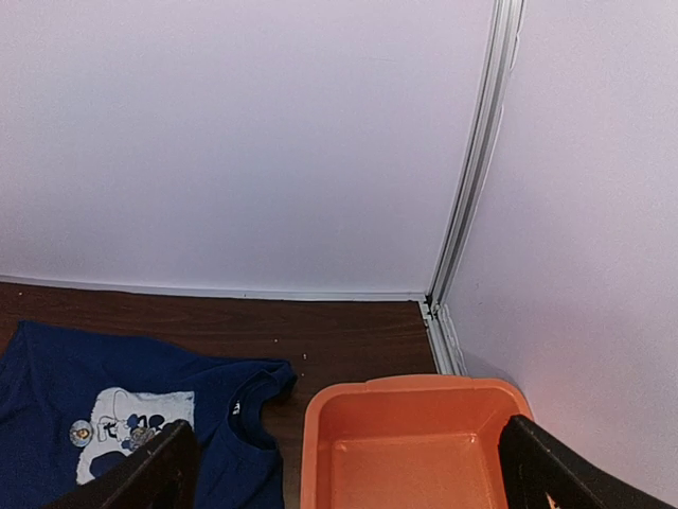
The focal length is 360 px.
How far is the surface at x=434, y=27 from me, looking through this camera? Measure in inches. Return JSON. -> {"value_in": 16.9}
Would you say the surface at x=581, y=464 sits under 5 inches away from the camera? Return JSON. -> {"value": true}
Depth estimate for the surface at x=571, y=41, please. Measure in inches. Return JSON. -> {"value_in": 11.9}
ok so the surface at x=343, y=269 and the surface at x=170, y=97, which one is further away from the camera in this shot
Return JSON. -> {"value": "surface at x=343, y=269"}
